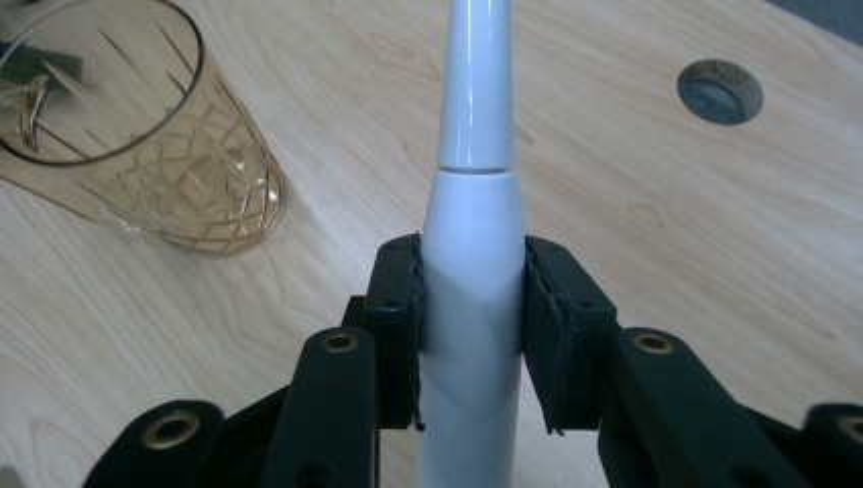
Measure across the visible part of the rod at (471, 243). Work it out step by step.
Physical size ≈ 2.1 cm
Endpoints: (422, 243), (523, 245)
Apparent size = √((523 − 422)² + (245 − 243)²) = 101 px
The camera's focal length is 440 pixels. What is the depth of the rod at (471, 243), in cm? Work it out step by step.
Depth = focal length × physical size / apparent size = 440 × 2.1 / 101 = 9.1 cm
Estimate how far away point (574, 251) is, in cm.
23.0
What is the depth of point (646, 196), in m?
0.24
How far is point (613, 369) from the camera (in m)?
0.07
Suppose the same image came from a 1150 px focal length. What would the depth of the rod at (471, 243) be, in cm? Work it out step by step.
Depth = focal length × physical size / apparent size = 1150 × 2.1 / 101 = 23.9 cm
